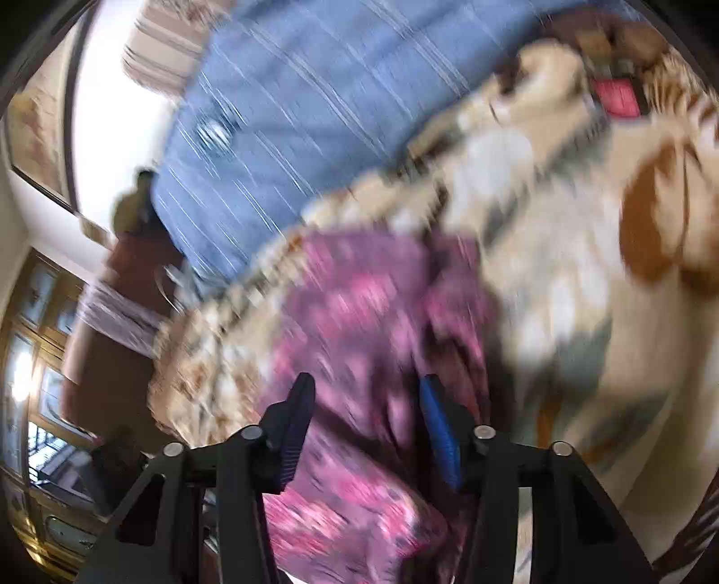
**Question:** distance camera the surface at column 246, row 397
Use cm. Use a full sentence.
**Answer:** The surface at column 246, row 397 has a depth from the camera of 40.8 centimetres.

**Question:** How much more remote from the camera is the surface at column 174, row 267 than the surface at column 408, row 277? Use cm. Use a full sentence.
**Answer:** From the viewpoint, the surface at column 174, row 267 is farther than the surface at column 408, row 277 by approximately 60.2 centimetres.

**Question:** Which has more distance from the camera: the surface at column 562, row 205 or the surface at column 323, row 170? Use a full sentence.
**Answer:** Comparing the surface at column 323, row 170 with the surface at column 562, row 205, the object at greater depth is the surface at column 323, row 170.

